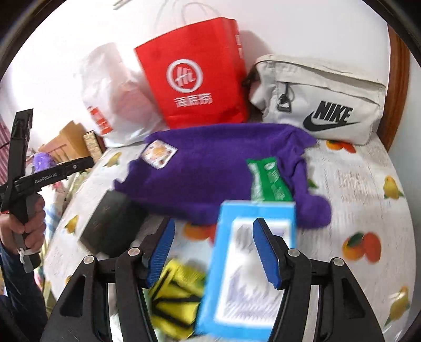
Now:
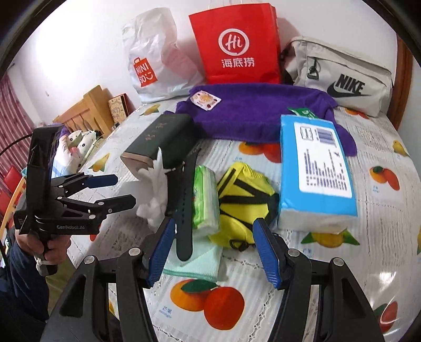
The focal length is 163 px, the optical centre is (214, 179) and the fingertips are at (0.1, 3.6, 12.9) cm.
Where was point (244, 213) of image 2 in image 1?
[180, 311]
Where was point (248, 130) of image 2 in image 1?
[190, 213]
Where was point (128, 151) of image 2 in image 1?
[84, 236]
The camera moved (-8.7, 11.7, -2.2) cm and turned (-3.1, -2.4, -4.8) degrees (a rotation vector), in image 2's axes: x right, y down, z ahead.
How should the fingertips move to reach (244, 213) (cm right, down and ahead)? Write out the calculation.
In image 1: (180, 311)
Lens distortion: too large to triangulate
Depth by eye ≈ 18.4 cm
Right of the camera ≈ 3.6 cm
Down from the camera ≈ 4.0 cm
From the fingertips = (right, down, depth) - fingertips = (3.6, 4.0, 18.4) - (0.1, 3.6, 12.9) = (3.5, 0.4, 5.5) cm
Is that point where the fingertips would close? no
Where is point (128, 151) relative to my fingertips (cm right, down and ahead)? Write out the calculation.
In image 1: (84, 236)
Lens distortion: too large to triangulate
Depth by eye ≈ 23.5 cm
Right of the camera ≈ -14.0 cm
Down from the camera ≈ -4.4 cm
From the fingertips = (right, down, depth) - fingertips = (-14.0, -4.4, 23.5) - (0.1, 3.6, 12.9) = (-14.1, -8.0, 10.6) cm
Is that point where the fingertips would close? no
